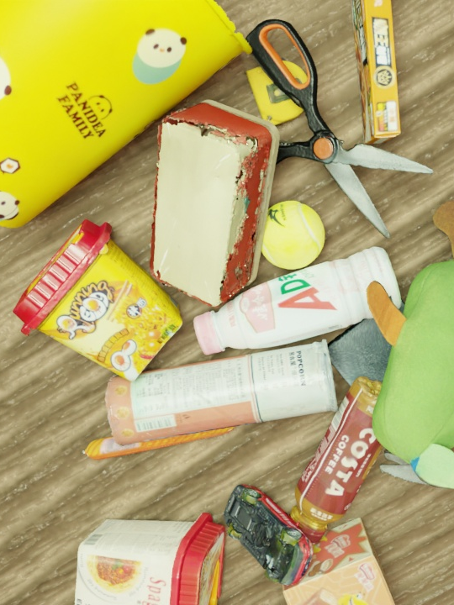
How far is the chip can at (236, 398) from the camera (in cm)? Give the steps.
Edge pixels: (106, 412), (333, 375)
Physical size parallel to the image plane ≈ 22.2 cm
Apparent size = √((333 − 106)² + (412 − 375)²) = 230 px
Focal length ≈ 770 px
Distance from the camera = focal length × physical size ÷ apparent size = 770 × 22.2 ÷ 230 = 74.3 cm
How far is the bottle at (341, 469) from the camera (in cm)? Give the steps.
Edge pixels: (380, 382), (301, 530)
Physical size parallel to the image plane ≈ 16.7 cm
Apparent size = √((380 − 301)² + (530 − 382)²) = 168 px
Distance from the camera = focal length × physical size ÷ apparent size = 770 × 16.7 ÷ 168 = 76.5 cm
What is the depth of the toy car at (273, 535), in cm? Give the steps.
Edge pixels: (230, 495), (305, 573)
Physical size parallel to the image plane ≈ 10.6 cm
Apparent size = √((305 − 230)² + (573 − 495)²) = 108 px
Distance from the camera = focal length × physical size ÷ apparent size = 770 × 10.6 ÷ 108 = 75.6 cm
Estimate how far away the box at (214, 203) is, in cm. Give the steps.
Edge pixels: (223, 104), (197, 299)
Physical size parallel to the image plane ≈ 17.4 cm
Apparent size = √((223 − 197)² + (299 − 104)²) = 197 px
Distance from the camera = focal length × physical size ÷ apparent size = 770 × 17.4 ÷ 197 = 68.0 cm
